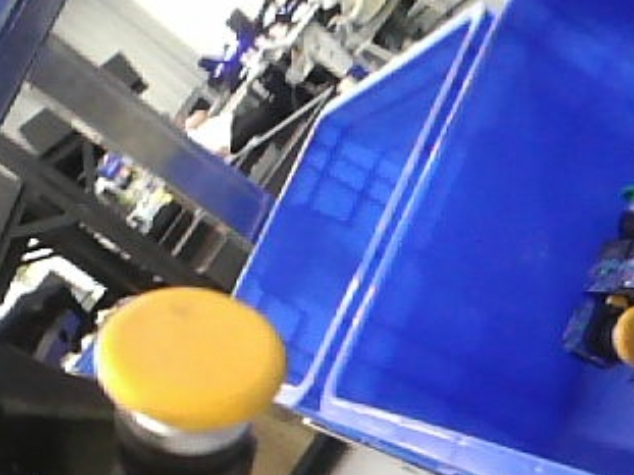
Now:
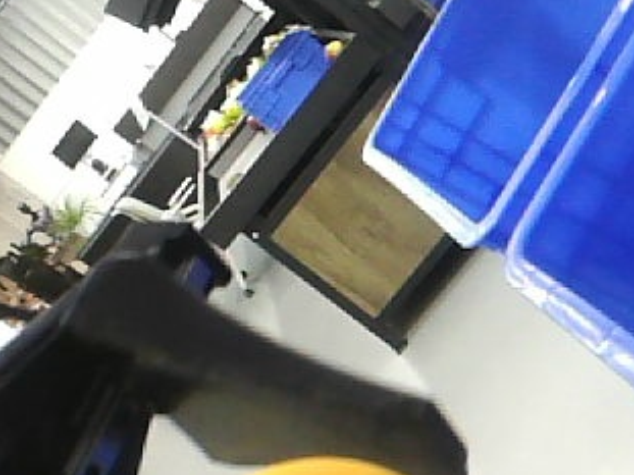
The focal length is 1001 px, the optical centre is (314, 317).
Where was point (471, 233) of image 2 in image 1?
[294, 396]
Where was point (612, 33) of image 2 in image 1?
[384, 227]
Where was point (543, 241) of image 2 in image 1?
[351, 384]
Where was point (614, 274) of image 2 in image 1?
[412, 409]
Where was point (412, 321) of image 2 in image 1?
out of view
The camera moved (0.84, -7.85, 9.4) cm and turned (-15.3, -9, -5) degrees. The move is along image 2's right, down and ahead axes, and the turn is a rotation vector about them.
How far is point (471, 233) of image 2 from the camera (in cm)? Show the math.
In image 1: (294, 396)
Lens distortion: small
Without the rotation = (294, 396) rotated by (15.3, 9, 5) degrees = (459, 130)
Parallax in y = 130 − 233 = -103 px
Pixels from centre = 130 − 317 = -187 px
Depth = (focal length × move down − pixels from centre × move ahead) / parallax = (1001 × (-7.85) − (-187) × 9.4) / (-103) = (-7857.85 − (-1757.8)) / (-103) = -6100.05 / (-103) = 59.2 cm
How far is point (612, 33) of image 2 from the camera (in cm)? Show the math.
In image 1: (384, 227)
Lens distortion: small
Without the rotation = (384, 227) rotated by (15.3, 9, 5) degrees = (576, -48)
Parallax in y = -48 − 33 = -81 px
Pixels from centre = -48 − 317 = -365 px
Depth = (focal length × move down − pixels from centre × move ahead) / parallax = (1001 × (-7.85) − (-365) × 9.4) / (-81) = (-7857.85 − (-3431)) / (-81) = -4426.85 / (-81) = 54.7 cm
